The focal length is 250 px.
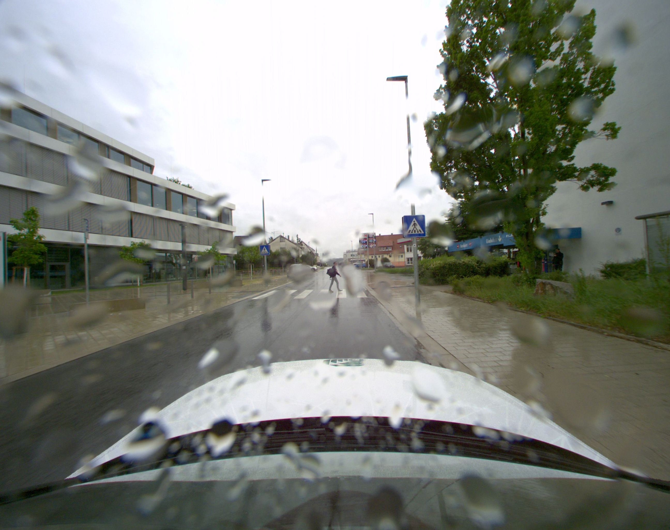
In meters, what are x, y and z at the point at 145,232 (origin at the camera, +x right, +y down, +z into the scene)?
(-24.43, -3.83, 31.59)

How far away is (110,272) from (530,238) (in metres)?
38.3

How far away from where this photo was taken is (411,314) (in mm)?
7258

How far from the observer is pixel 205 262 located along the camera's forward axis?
107 feet

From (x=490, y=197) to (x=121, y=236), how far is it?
36.4 m

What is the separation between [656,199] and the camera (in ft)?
34.5

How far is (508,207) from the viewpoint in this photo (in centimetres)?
1002

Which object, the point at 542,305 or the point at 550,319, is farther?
the point at 542,305

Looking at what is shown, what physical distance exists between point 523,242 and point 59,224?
3666cm

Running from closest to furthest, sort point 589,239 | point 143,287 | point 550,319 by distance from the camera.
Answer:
point 550,319 → point 589,239 → point 143,287

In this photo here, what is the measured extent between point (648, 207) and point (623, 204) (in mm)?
1001

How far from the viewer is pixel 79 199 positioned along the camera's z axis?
82.0ft

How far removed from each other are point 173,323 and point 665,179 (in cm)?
1881

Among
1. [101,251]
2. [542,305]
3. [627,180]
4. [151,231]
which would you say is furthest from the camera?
[151,231]

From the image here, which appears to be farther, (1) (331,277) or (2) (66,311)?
(1) (331,277)

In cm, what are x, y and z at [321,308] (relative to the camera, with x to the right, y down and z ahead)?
(-63, 154, 871)

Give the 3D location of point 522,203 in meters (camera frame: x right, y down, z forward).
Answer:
(7.26, -2.36, 9.95)

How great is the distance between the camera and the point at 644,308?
444 centimetres

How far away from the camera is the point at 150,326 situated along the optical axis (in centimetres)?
654

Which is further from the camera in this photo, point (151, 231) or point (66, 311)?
point (151, 231)

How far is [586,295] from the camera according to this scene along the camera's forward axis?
5641 mm

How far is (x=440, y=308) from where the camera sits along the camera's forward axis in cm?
792

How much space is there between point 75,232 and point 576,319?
1459 inches
